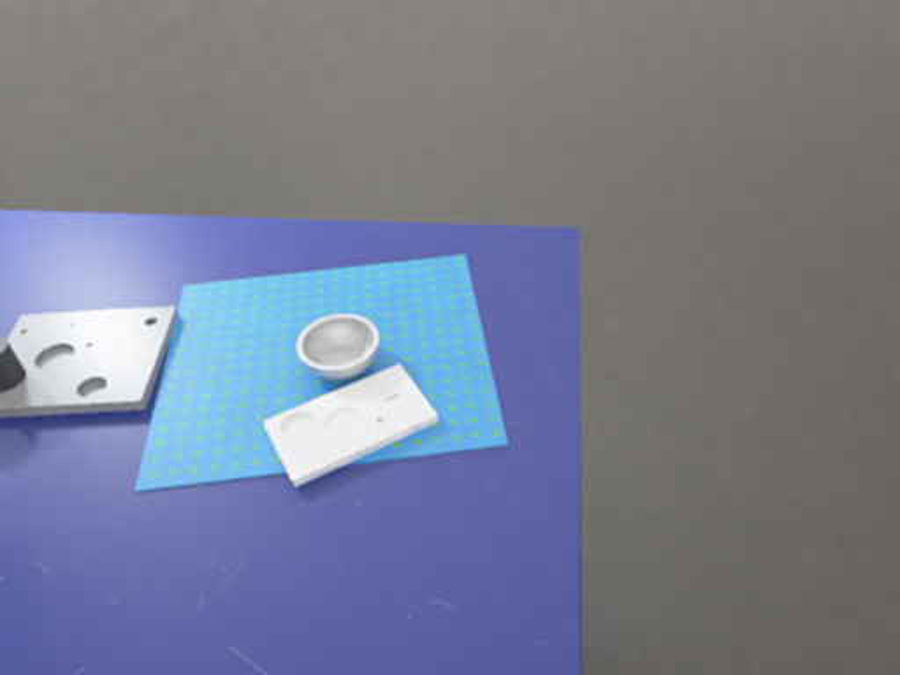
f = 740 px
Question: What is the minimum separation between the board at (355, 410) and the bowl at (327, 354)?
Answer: 1 centimeter

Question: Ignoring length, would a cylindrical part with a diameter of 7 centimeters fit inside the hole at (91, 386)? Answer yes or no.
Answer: no

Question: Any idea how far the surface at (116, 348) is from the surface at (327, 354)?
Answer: 25 centimeters

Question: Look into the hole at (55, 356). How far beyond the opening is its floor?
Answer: 1 centimeter

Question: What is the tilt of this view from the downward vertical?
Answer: 47 deg

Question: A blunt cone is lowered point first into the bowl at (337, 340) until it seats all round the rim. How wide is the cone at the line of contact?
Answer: 8 centimeters

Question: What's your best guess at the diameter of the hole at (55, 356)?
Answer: 5 centimeters

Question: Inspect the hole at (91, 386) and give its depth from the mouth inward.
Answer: 1 centimeter

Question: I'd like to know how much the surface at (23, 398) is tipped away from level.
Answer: 2 deg

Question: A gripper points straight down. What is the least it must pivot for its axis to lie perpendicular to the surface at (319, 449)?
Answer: 0 deg

